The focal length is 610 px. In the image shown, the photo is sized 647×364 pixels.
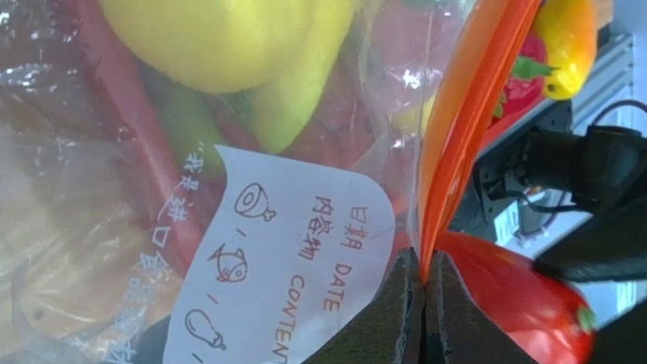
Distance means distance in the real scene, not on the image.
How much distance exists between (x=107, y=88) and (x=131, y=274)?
0.311 feet

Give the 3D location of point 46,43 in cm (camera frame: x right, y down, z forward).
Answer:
(-11.9, -6.1, 28.9)

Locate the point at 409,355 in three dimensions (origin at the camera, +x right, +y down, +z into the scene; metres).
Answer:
(0.012, 0.024, 0.083)

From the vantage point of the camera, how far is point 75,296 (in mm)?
330

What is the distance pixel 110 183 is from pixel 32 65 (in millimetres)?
62

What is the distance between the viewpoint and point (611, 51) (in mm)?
755

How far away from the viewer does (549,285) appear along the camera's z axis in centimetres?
14.8

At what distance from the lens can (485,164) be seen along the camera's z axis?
1.924 feet

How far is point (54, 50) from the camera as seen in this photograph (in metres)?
0.290

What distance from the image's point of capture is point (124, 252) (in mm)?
323

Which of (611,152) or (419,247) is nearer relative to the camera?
(419,247)

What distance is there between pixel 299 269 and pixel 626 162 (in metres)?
0.476

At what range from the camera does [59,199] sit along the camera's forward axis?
0.319 meters

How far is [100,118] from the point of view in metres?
0.302

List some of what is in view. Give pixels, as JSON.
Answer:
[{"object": "orange zipper", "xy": [497, 53]}]

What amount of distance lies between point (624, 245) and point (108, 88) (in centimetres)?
23.2

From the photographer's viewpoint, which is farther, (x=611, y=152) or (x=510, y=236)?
(x=510, y=236)

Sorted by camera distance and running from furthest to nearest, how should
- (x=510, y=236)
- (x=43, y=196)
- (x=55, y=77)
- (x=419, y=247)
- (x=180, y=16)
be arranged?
1. (x=510, y=236)
2. (x=43, y=196)
3. (x=55, y=77)
4. (x=180, y=16)
5. (x=419, y=247)
